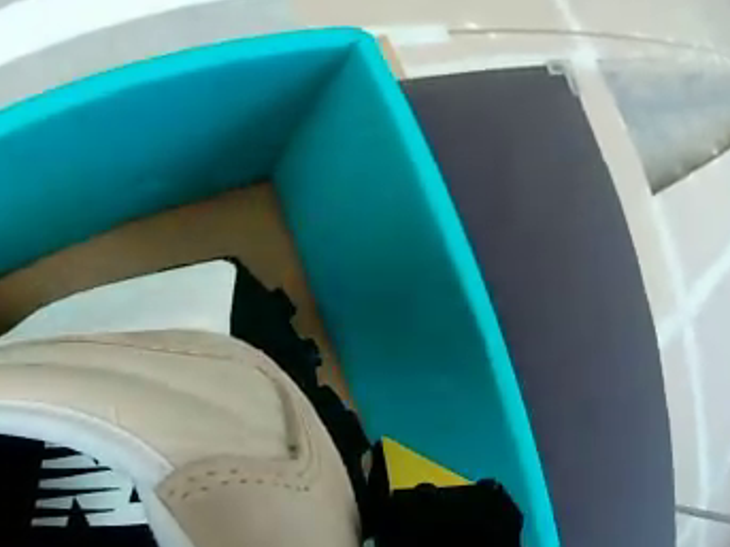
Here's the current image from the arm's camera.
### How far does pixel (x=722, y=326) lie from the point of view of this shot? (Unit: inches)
75.1 inches

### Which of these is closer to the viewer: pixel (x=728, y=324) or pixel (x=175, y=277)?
Pixel (x=175, y=277)

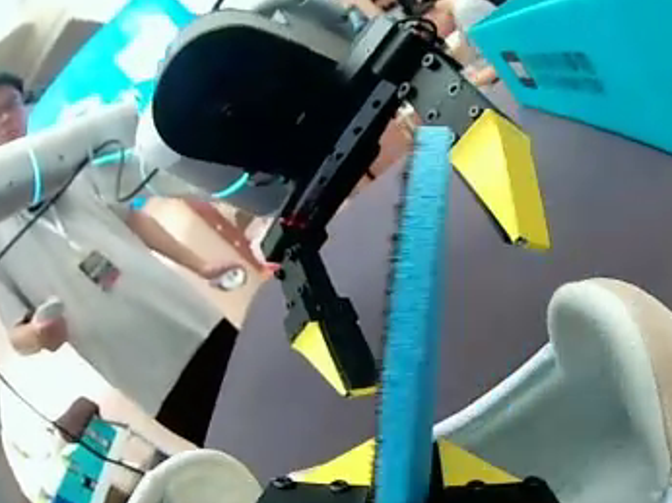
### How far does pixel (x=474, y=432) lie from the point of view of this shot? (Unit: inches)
4.7 inches

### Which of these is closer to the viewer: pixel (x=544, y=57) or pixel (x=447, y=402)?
Pixel (x=447, y=402)

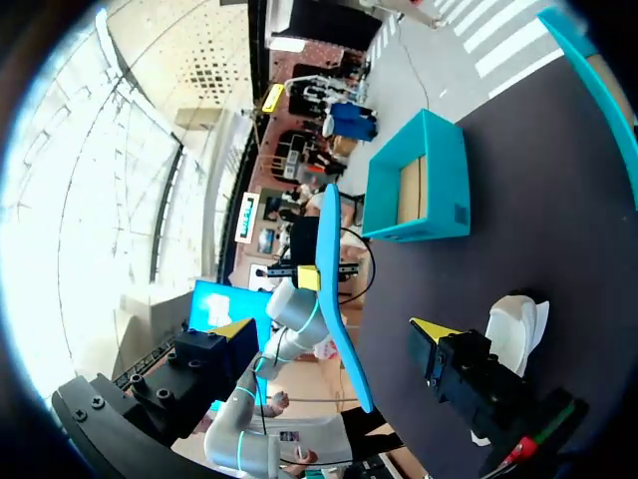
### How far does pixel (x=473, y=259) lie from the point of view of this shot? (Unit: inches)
15.5 inches

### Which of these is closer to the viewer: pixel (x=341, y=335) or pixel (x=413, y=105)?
Pixel (x=341, y=335)

